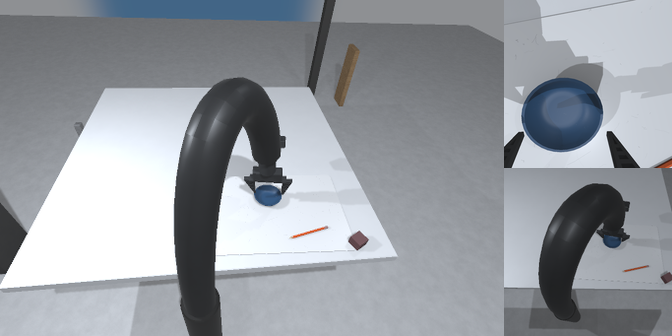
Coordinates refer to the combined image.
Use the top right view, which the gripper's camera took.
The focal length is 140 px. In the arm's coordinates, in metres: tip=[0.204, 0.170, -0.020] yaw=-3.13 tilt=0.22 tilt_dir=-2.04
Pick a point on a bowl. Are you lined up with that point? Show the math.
Bowl: at (562, 114)
Where the gripper would land: (564, 116)
Gap right in the image ≈ -0.003 m
Gap up in the image ≈ 0.002 m
Image right, in the arm's axes = (cos(yaw), sin(yaw)) = (cos(-3.13), sin(-3.13)) = (-1.000, -0.012)
Image up, in the arm's axes = (-sin(yaw), cos(yaw)) = (0.012, -1.000)
Move = gap right × image right + gap up × image up = -0.003 × (-1.000, -0.012) + 0.002 × (0.012, -1.000) = (0.003, -0.002) m
New position = tip + move = (0.204, 0.170) + (0.003, -0.002) = (0.207, 0.168) m
Distance to move = √(0.003² + (-0.002)²) = 0.004 m
Lined up (within 0.02 m)? 0.004 < 0.02, so yes
